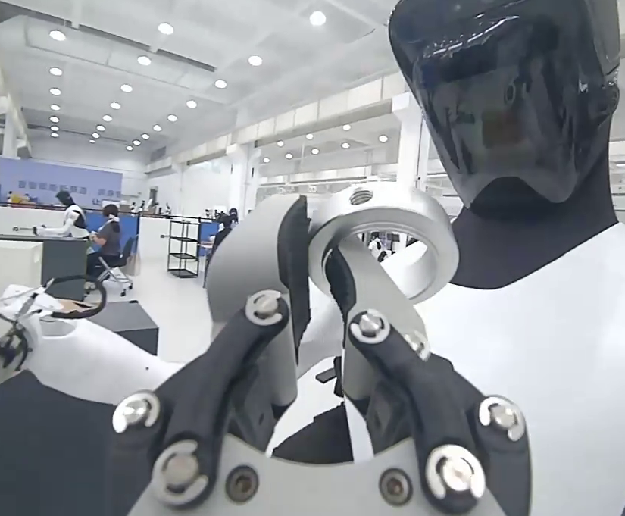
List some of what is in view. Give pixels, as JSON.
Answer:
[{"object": "silver metal ring", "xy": [405, 222]}]

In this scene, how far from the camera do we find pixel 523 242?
0.985 feet

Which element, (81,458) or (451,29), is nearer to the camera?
(451,29)

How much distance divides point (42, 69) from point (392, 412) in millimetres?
8913

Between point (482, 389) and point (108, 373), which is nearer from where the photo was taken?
point (482, 389)

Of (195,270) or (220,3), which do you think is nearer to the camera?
(220,3)

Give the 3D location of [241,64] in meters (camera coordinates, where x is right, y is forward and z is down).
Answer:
(-1.308, 6.370, -3.534)

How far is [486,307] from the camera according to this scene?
26.9cm

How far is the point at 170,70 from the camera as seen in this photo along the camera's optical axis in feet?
22.101

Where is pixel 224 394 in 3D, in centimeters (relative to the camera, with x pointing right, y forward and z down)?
(-1.7, 7.2, 2.6)

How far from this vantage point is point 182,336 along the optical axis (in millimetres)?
3517

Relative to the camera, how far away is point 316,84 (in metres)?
6.744

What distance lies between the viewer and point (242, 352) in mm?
77

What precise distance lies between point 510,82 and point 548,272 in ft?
0.475

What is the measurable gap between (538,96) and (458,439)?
276 mm

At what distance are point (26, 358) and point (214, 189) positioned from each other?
286.45 inches

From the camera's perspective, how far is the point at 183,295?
4.911m

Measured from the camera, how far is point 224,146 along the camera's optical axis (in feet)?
24.684
